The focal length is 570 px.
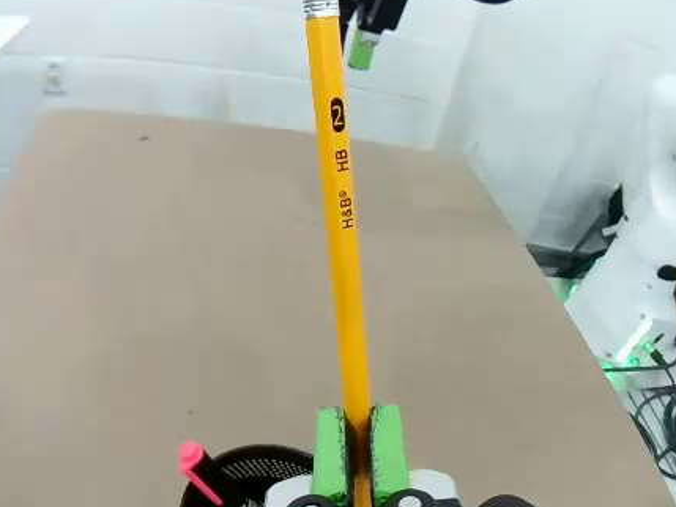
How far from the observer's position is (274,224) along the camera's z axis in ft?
1.873

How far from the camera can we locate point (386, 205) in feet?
2.142

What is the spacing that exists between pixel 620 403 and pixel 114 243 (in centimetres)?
48.9

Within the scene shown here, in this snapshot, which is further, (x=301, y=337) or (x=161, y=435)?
(x=301, y=337)

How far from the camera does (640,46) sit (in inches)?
68.46

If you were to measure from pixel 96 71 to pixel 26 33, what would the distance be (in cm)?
25.7

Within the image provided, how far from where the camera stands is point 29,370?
35.8 cm

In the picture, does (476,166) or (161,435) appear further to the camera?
(476,166)

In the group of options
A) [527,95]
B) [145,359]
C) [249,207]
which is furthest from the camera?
[527,95]

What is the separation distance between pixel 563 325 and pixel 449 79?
4.341ft

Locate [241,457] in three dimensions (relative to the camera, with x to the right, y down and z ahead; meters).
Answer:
(-0.044, 0.093, 0.248)

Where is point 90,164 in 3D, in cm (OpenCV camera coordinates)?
(-26.9, -10.0, 58.0)

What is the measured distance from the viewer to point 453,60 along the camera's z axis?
1675 mm

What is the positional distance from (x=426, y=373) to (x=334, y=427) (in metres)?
0.330

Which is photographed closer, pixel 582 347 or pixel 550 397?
pixel 550 397

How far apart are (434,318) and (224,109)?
1378mm

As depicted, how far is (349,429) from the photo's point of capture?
5.48 inches

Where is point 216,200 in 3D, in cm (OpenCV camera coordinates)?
(-12.5, -5.5, 57.9)

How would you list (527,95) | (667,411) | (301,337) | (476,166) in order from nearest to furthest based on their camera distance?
(301,337) → (667,411) → (527,95) → (476,166)

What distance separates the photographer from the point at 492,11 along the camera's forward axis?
1.599 metres

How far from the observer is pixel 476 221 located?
0.679m

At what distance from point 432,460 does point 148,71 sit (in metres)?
1.532

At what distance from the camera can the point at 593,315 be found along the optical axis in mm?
744
